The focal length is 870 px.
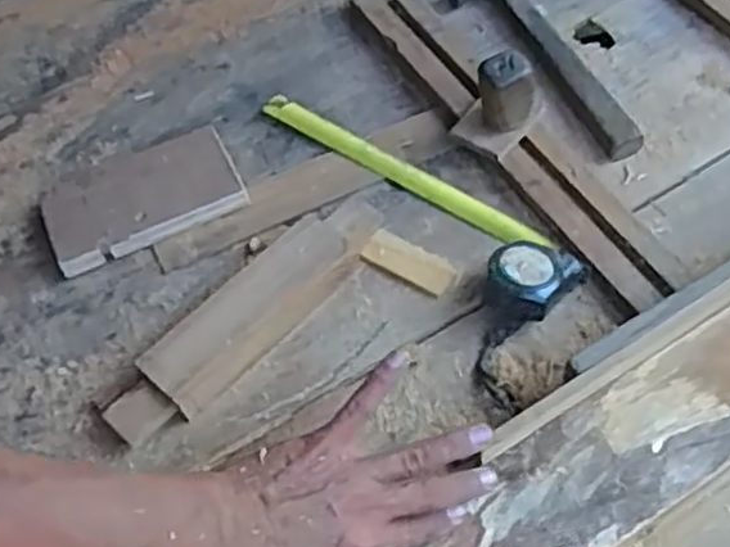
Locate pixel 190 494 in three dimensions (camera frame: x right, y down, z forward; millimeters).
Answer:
(-87, 112, 457)

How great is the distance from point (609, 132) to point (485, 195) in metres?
0.119

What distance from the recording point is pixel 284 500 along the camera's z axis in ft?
1.579

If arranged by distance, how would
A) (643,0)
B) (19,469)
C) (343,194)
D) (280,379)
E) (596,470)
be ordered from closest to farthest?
1. (19,469)
2. (596,470)
3. (280,379)
4. (343,194)
5. (643,0)

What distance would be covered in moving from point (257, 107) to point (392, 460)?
1.361 ft

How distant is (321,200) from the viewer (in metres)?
0.732

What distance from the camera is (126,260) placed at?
0.733m

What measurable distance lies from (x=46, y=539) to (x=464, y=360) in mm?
317

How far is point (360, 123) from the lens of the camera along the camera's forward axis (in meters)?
0.782

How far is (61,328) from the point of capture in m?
0.709

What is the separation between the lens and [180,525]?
1.461 feet

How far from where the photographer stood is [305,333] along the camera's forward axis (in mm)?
670

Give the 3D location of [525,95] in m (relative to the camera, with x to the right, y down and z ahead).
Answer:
(0.130, -0.144, 0.688)

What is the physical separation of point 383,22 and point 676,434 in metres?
0.500

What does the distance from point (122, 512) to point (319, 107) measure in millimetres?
463

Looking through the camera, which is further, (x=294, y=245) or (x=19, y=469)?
(x=294, y=245)

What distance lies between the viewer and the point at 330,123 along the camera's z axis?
2.547ft

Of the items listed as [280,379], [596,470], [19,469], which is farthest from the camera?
[280,379]

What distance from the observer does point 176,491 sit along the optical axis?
0.454m

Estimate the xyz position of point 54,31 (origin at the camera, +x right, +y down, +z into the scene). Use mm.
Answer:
(-307, -243, 917)

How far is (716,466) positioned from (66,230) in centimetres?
52.9

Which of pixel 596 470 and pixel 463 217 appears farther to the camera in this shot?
pixel 463 217

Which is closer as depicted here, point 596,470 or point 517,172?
point 596,470
